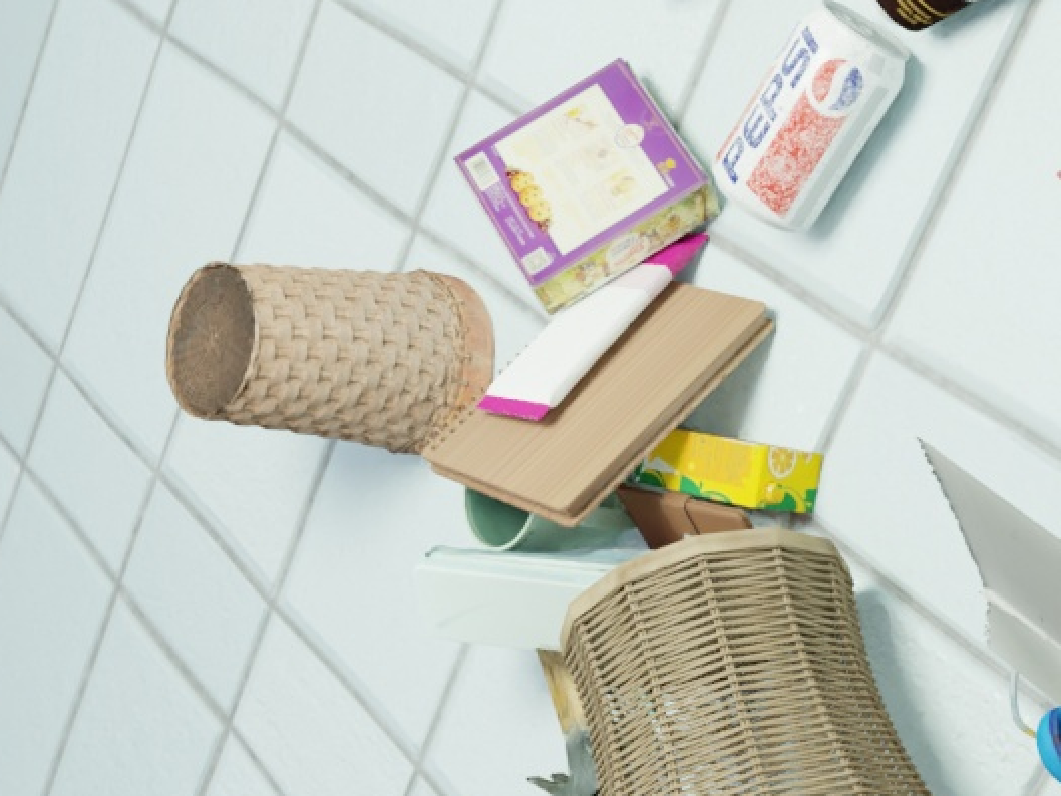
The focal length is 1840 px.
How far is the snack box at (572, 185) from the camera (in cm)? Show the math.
Endpoints: (501, 240), (679, 133)
Physical size ≈ 14.8 cm
Apparent size = √((679 - 501)² + (240 - 133)²) = 208 px
Distance from the camera = focal length × physical size / apparent size = 1840 × 14.8 / 208 = 130.9 cm
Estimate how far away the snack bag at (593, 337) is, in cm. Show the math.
Endpoints: (696, 232), (514, 419)
Physical size ≈ 18.2 cm
Apparent size = √((696 - 514)² + (419 - 232)²) = 261 px
Distance from the camera = focal length × physical size / apparent size = 1840 × 18.2 / 261 = 128.3 cm
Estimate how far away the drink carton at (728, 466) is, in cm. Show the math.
Endpoints: (644, 460), (817, 492)
Physical size ≈ 11.8 cm
Apparent size = √((817 - 644)² + (492 - 460)²) = 176 px
Distance from the camera = focal length × physical size / apparent size = 1840 × 11.8 / 176 = 123.4 cm
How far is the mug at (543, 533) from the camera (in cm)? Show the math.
Endpoints: (467, 522), (634, 526)
Physical size ≈ 11.9 cm
Apparent size = √((634 - 467)² + (526 - 522)²) = 167 px
Distance from the camera = focal length × physical size / apparent size = 1840 × 11.9 / 167 = 131.1 cm
